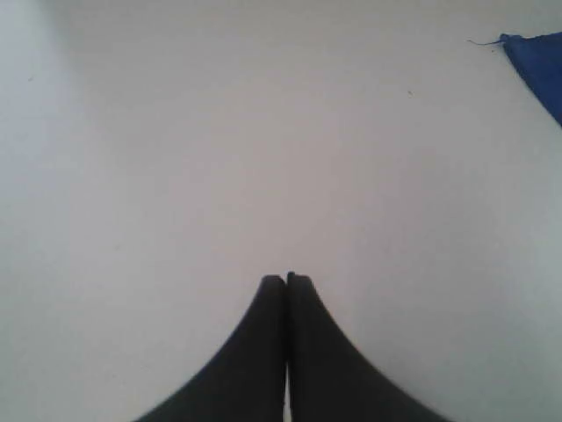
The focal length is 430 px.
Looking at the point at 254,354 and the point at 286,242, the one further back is the point at 286,242.
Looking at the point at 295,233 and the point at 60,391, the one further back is the point at 295,233.
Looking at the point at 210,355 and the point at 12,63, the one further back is the point at 12,63.
